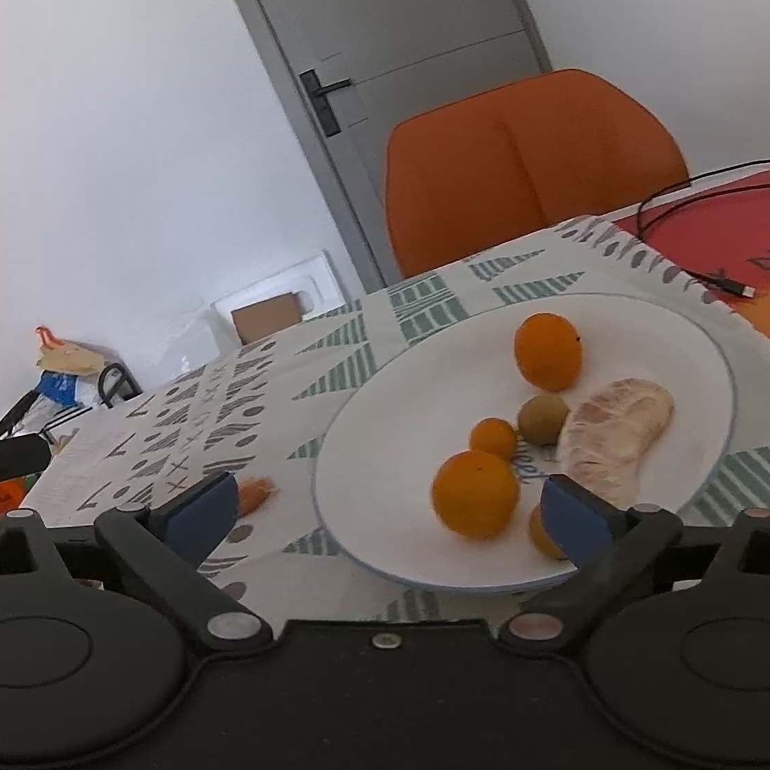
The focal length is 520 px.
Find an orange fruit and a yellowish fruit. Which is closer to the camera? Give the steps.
Orange fruit: at (476, 489), depth ≈ 20.6 cm
Yellowish fruit: at (542, 417), depth ≈ 23.8 cm
Compare the depths: 20.6 < 23.8
Answer: orange fruit
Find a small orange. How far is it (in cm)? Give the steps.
Location: (492, 436)
Edge pixels: (472, 429), (516, 443)
Apparent size = √((516 − 472)² + (443 − 429)²) = 46 px
Real size ≈ 2.3 cm
Distance from the camera = focal length × real size ÷ apparent size = 520 × 2.3 ÷ 46 = 26.0 cm
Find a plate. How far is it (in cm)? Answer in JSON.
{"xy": [385, 448], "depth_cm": 27.6}
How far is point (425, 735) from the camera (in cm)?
4.0
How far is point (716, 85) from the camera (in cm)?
74.8
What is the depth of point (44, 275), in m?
1.689
